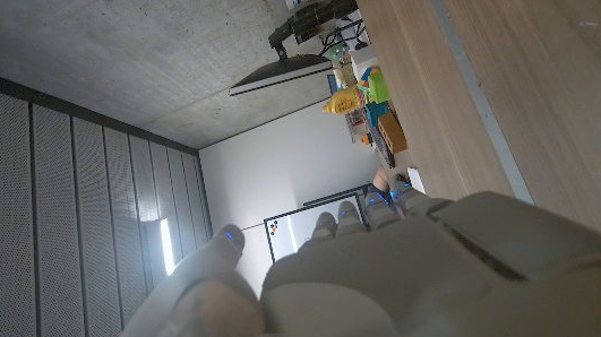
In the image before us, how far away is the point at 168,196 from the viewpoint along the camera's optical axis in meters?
1.952

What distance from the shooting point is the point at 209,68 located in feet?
4.890

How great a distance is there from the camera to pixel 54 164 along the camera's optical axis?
48.17 inches

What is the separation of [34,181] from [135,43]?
0.797 metres

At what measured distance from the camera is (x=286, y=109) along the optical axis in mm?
2292

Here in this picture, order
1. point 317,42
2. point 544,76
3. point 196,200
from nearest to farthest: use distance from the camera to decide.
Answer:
point 544,76
point 317,42
point 196,200

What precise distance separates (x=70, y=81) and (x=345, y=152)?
193.3 centimetres

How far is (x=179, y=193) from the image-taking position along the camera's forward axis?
6.860ft

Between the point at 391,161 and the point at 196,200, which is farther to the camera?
the point at 196,200

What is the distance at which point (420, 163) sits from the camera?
0.453 m

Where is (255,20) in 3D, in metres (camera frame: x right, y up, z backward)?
(-0.238, 0.696, -1.274)

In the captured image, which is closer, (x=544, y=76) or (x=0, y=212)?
(x=544, y=76)

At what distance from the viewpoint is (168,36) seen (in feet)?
3.907

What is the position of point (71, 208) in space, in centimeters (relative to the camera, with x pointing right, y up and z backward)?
(-124.0, -20.0, -124.8)

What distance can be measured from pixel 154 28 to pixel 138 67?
0.933ft

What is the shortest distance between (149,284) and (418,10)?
192.3cm

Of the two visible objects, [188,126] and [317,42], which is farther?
[188,126]

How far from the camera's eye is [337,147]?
7.428ft

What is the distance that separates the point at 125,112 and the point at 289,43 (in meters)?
1.194

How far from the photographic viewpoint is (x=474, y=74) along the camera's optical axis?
0.749 ft

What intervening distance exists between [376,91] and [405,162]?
22.6 cm

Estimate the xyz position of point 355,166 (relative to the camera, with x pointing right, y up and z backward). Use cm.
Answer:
(46.4, 1.2, -220.8)

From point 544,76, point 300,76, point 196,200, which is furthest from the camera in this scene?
point 196,200
